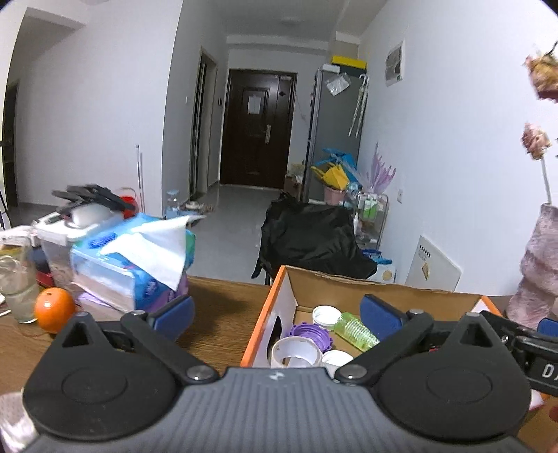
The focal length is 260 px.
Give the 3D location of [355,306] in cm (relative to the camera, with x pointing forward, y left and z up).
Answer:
(35.6, -11.2, -10.8)

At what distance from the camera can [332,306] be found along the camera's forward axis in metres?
0.362

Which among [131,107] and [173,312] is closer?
[173,312]

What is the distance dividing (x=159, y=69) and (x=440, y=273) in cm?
275.2

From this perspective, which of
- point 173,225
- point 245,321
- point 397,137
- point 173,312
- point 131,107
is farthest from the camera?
point 131,107

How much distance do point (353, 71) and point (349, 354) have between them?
2986mm

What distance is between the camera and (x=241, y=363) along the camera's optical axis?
187mm

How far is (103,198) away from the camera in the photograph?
274mm

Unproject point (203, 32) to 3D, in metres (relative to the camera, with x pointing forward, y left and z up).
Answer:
(2.484, 0.941, 2.530)

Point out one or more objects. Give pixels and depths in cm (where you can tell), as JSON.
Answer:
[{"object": "orange-edged cardboard box", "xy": [275, 296], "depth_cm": 28.6}, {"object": "tissue pack", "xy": [139, 258], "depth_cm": 23.8}, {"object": "green ribbed bottle", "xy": [354, 329], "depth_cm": 30.8}, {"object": "purple cap", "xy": [310, 332]}, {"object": "glass", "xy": [19, 285]}, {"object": "black-covered chair", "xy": [310, 237], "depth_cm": 138.3}]

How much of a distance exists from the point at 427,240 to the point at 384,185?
81.6 cm

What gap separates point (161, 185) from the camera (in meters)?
2.387

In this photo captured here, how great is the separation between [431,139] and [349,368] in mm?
1536

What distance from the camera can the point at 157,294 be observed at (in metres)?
0.250

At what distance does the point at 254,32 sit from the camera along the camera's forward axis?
3.307 metres

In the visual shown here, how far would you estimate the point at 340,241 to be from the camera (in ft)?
4.480

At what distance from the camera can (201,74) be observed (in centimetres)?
297.4

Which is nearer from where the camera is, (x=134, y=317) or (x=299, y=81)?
(x=134, y=317)
